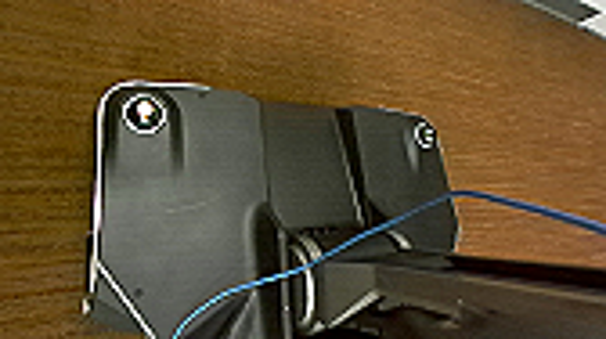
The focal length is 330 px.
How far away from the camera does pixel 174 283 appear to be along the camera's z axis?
420 mm

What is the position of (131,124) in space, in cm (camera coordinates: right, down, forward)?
(-23.0, -6.1, 44.0)

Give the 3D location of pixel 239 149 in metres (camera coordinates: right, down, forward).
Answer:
(-0.097, -0.031, 0.507)

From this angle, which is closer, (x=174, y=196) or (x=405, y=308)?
(x=405, y=308)

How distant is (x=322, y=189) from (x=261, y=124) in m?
0.162

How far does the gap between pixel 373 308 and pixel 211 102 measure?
0.369m

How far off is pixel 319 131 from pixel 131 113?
33.3 cm

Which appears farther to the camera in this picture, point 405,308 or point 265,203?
point 265,203

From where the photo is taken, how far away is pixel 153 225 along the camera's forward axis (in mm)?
430

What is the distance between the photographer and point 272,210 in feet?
1.600

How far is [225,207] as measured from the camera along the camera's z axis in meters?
0.472

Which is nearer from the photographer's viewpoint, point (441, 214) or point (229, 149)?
point (229, 149)

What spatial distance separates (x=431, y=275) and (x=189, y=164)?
1.124 ft

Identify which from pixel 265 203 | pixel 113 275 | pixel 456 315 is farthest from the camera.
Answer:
pixel 265 203

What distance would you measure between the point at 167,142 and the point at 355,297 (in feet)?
1.058

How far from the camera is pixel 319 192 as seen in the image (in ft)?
1.931

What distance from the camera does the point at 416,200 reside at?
0.657 meters

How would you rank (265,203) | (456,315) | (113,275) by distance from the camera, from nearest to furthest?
1. (456,315)
2. (113,275)
3. (265,203)

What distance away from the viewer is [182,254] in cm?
43.4

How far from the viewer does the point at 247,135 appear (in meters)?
0.520

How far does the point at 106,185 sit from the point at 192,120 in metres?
0.145

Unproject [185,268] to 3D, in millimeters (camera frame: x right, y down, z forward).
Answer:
(-153, 130, 429)

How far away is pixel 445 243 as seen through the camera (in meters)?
0.672
